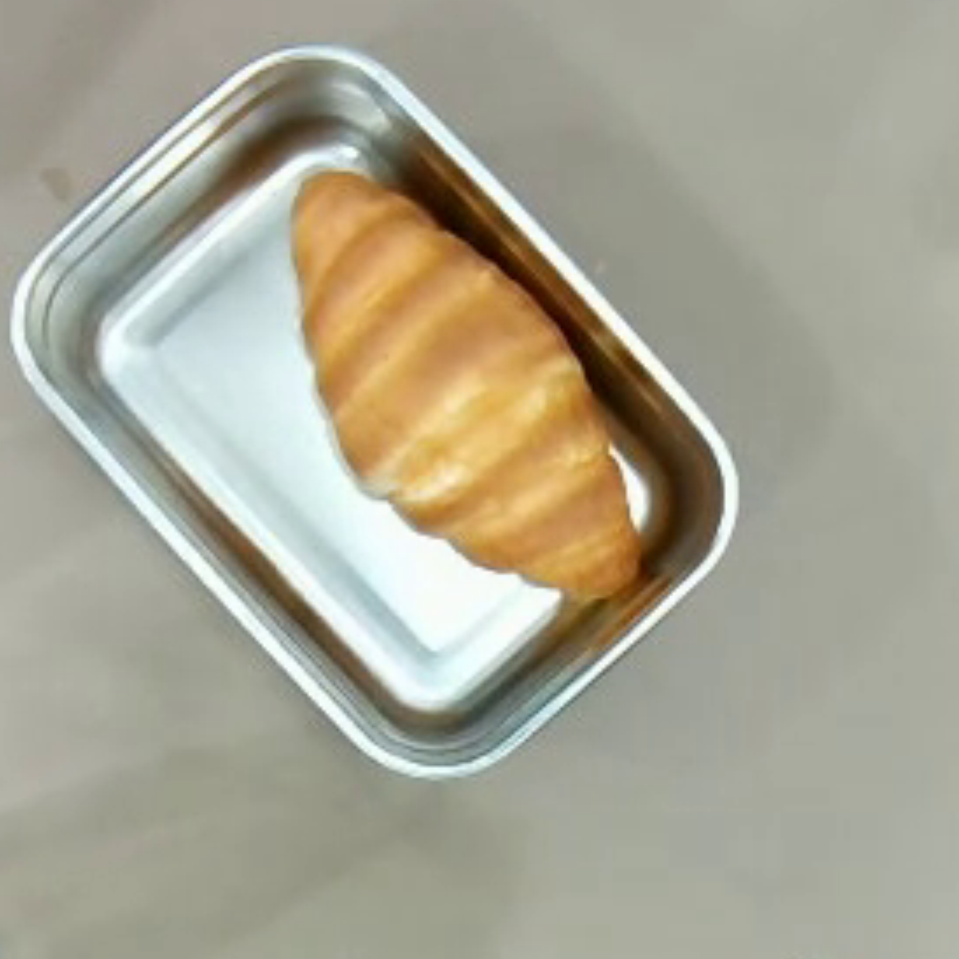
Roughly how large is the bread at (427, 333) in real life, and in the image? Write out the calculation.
True size ≈ 12.9 cm
Opposite edges: (358, 177), (538, 583)
Size in the image = √((538 − 358)² + (583 − 177)²) = 444 px
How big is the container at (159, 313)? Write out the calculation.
True size ≈ 18.8 cm
Opposite edges: (141, 154), (610, 664)
Size in the image = √((610 − 141)² + (664 − 154)²) = 693 px
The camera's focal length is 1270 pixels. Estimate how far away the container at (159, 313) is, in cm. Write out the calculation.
Depth = focal length × true size ÷ size in the image = 1270 × 18.8 ÷ 693 = 34.5 cm
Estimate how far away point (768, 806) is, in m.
0.39
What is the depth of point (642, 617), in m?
0.33
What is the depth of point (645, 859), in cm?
39.2
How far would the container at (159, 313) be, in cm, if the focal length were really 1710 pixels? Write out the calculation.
Depth = focal length × true size ÷ size in the image = 1710 × 18.8 ÷ 693 = 46.4 cm
